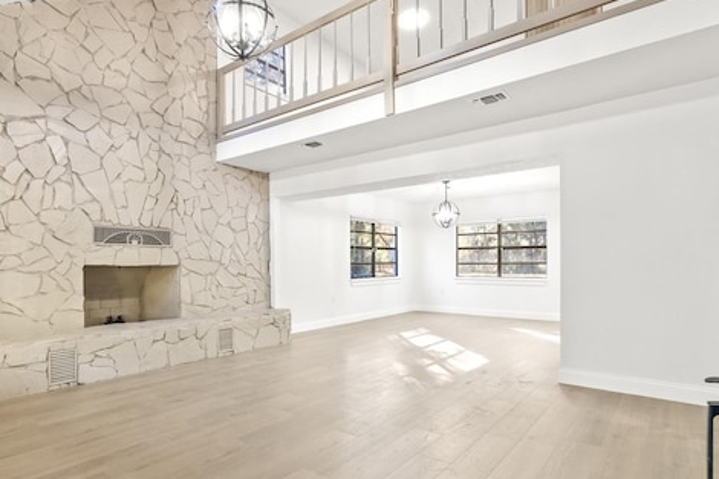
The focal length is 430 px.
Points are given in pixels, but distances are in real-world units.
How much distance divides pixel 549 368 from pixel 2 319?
5267 millimetres

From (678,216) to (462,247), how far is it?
20.6ft

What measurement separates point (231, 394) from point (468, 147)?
3249mm

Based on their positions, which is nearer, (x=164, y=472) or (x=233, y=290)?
(x=164, y=472)

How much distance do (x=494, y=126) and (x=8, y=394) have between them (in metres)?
4.87

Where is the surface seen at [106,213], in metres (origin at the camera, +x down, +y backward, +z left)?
(-0.27, -4.55, 2.74)

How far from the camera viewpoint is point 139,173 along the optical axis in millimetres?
4860

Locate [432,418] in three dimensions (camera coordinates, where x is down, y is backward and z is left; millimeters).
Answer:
(1236, -2896, -494)

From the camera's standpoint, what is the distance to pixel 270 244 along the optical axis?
21.2 feet

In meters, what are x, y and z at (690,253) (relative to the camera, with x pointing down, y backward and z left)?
(0.12, -3.36, -2.50)

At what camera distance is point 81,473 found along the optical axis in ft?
6.84

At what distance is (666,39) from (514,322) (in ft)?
19.7

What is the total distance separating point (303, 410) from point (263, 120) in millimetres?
3358

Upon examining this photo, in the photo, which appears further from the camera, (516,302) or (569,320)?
(516,302)

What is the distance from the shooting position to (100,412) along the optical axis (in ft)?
9.83

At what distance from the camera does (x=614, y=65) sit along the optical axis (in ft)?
10.1

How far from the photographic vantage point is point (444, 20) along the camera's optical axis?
6.89m

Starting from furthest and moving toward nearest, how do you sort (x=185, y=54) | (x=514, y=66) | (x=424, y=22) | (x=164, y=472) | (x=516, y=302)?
1. (x=516, y=302)
2. (x=424, y=22)
3. (x=185, y=54)
4. (x=514, y=66)
5. (x=164, y=472)

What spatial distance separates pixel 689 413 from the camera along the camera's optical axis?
3036 mm

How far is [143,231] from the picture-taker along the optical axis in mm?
4843

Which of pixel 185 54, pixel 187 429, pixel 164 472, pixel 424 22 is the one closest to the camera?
pixel 164 472

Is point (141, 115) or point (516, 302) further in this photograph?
point (516, 302)

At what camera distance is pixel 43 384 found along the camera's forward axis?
11.4 feet
